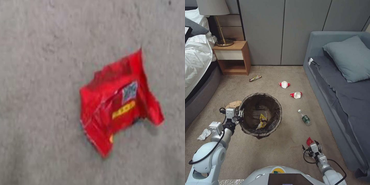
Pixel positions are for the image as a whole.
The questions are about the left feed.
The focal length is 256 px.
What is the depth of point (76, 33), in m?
0.22
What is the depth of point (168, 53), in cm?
23.2
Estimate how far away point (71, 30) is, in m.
0.22
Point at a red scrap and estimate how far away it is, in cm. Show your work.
Location: (119, 103)
Endpoints: (81, 124), (149, 88)
Span in pixels = sqrt((149 - 81)^2 + (124 - 88)^2) = 77 px
Real span ≈ 5.7 cm
Depth = focal length * real span / span in pixels = 256 * 5.7 / 77 = 19.0 cm
